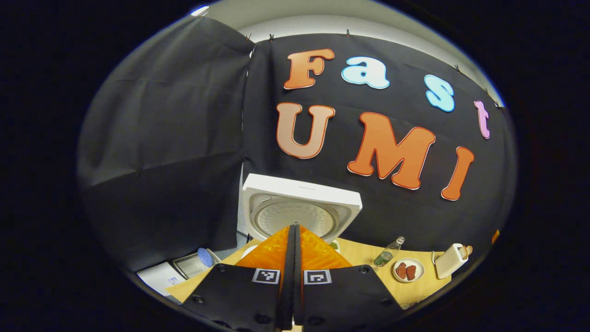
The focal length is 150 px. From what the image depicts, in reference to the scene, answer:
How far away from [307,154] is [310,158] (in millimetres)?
33

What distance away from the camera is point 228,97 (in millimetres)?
704

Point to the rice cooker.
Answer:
(299,210)

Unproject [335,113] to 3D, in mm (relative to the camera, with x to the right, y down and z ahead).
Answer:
(192, -285, 625)

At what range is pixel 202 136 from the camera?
0.590 m

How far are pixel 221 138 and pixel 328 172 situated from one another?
601 mm

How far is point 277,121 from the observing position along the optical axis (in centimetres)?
83.3

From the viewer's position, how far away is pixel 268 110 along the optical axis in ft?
2.729

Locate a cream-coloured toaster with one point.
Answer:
(448, 260)

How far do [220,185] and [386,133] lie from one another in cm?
90.5

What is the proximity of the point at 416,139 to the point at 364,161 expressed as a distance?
10.68 inches

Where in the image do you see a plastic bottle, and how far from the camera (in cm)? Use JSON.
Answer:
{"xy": [388, 252], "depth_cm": 36.0}

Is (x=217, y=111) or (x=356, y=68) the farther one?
(x=217, y=111)

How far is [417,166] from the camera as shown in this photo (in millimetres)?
464

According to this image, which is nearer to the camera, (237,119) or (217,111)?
(217,111)

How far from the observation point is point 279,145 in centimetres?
82.5

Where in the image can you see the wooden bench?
(417, 288)

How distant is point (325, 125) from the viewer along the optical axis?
0.661 meters

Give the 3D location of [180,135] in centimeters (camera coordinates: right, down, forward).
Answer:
(-47.9, -15.2, 47.1)

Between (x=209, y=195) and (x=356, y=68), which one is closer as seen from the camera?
(x=356, y=68)

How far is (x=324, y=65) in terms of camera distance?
0.603 metres
